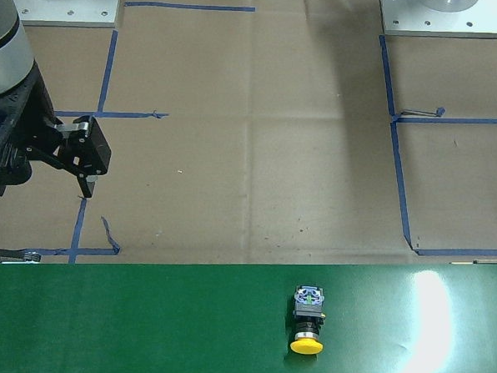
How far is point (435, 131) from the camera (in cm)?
98.2
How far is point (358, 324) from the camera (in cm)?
74.3
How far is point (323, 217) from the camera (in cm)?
88.9
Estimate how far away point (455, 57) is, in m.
1.057
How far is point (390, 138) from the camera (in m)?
0.970
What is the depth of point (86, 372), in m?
0.694
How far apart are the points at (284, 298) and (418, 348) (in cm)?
17.9
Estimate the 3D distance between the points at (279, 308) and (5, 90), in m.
0.429
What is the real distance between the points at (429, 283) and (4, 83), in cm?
55.9
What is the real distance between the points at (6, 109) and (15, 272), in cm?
36.4
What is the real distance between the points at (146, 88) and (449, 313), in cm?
60.8
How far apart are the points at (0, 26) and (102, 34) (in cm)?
64.6
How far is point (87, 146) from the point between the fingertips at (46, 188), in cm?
10.8
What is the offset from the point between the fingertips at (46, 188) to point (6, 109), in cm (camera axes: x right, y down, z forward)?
3.4, -6.8, -15.3
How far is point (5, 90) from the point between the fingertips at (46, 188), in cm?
17.5
